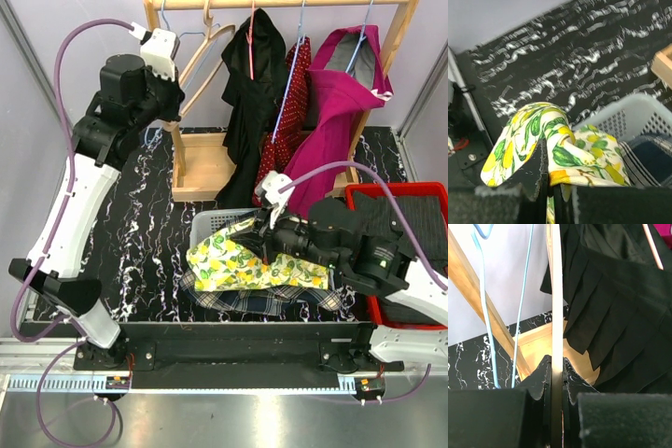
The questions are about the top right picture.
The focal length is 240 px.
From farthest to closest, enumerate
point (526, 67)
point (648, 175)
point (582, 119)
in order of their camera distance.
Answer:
point (526, 67), point (582, 119), point (648, 175)

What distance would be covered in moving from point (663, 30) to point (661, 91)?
19.4 centimetres

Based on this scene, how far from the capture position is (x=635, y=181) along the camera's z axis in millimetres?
373

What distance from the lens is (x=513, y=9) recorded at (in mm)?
724

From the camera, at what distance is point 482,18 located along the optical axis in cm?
69.7

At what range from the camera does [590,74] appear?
59.7 cm

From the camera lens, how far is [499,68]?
2.131ft

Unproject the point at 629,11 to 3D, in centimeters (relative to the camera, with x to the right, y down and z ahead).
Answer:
(20.0, -29.0, 68.5)

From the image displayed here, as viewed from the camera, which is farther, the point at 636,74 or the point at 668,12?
the point at 668,12

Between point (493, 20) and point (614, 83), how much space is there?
42.1cm

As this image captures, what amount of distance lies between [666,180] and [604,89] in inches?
10.79

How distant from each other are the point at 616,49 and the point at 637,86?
0.404ft

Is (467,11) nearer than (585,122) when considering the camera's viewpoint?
No

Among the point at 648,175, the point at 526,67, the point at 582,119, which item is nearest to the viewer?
the point at 648,175

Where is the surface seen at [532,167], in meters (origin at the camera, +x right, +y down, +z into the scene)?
(-0.011, 0.023, 0.096)

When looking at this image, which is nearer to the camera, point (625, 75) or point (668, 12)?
point (625, 75)

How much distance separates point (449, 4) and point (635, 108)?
1.817ft

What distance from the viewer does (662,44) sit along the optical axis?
0.612 metres

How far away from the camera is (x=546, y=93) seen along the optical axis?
23.15 inches

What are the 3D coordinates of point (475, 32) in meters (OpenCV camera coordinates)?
(-0.261, -0.245, 0.720)

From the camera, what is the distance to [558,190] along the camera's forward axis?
0.282ft

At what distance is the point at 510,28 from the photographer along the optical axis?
72.0 cm
